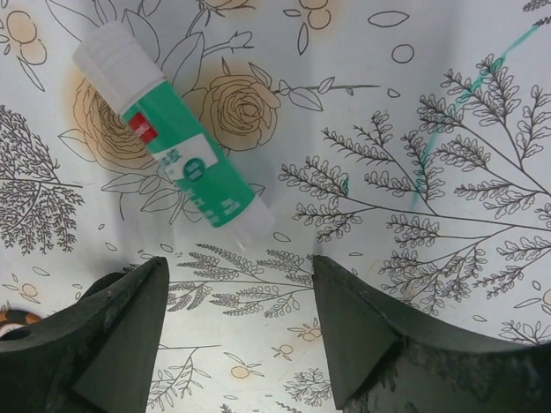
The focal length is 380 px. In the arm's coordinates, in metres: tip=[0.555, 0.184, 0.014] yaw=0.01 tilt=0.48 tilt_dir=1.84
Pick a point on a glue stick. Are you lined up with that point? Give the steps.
Glue stick: pixel (122, 72)
Going straight down, the gripper lands at: (241, 255)
Error right in the image ≈ -0.033 m
Error up in the image ≈ 0.070 m
Image right, in the arm's axes = (cos(yaw), sin(yaw)) = (cos(0.01), sin(0.01)) = (1.000, 0.010)
Image up, in the arm's axes = (-sin(yaw), cos(yaw)) = (-0.010, 1.000)
Move = error right × image right + error up × image up = -0.033 × (1.000, 0.010) + 0.070 × (-0.010, 1.000) = (-0.034, 0.070) m
Target = tip + move = (0.555, 0.184) + (-0.034, 0.070) = (0.521, 0.254) m
Length of the move = √((-0.034)² + 0.070²) = 0.078 m
Lined up (within 0.02 m)? 0.078 ≥ 0.02, so no
